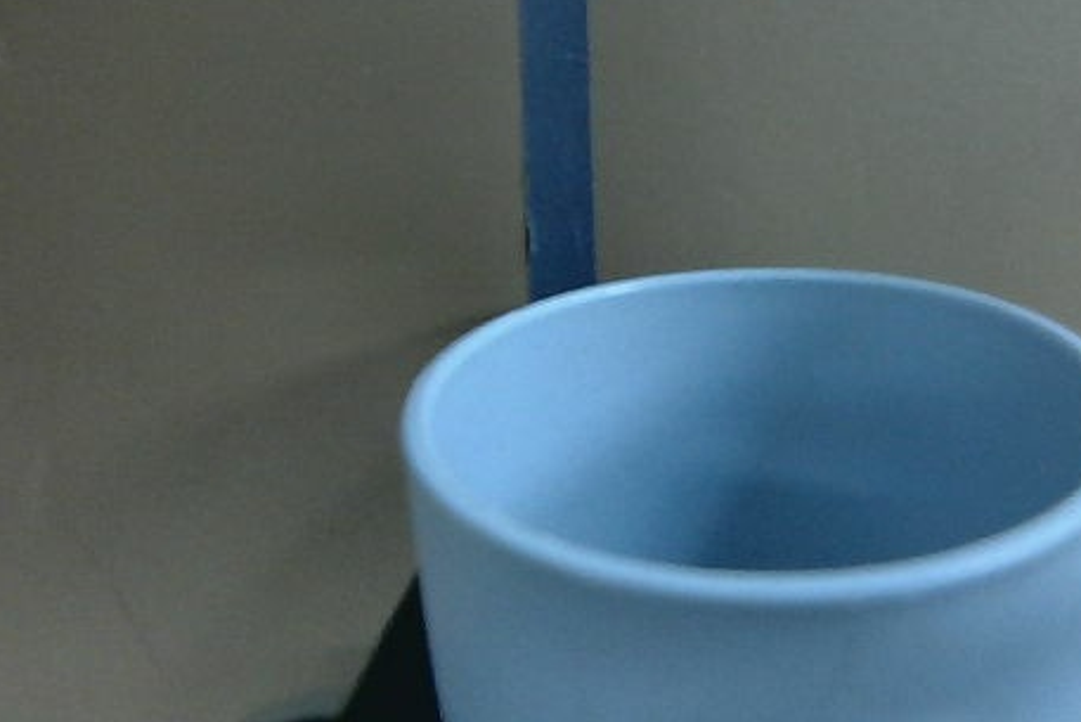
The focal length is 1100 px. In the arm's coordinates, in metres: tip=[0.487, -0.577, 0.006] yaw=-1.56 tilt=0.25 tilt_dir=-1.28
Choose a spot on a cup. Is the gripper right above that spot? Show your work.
Cup: pixel (743, 514)
Spot straight below the gripper: (725, 562)
Gap right in the picture ≈ -0.004 m
Gap up in the picture ≈ 0.016 m
Picture right, in the arm's axes = (cos(yaw), sin(yaw)) = (cos(-1.56), sin(-1.56)) = (0.011, -1.000)
Picture up, in the arm's axes = (-sin(yaw), cos(yaw)) = (1.000, 0.011)
Move = gap right × picture right + gap up × picture up = -0.004 × (0.011, -1.000) + 0.016 × (1.000, 0.011) = (0.016, 0.004) m
New position = tip + move = (0.487, -0.577) + (0.016, 0.004) = (0.503, -0.573) m
Distance to move = √(0.016² + 0.004²) = 0.016 m
Lined up (within 0.02 m)? 0.016 < 0.02, so yes
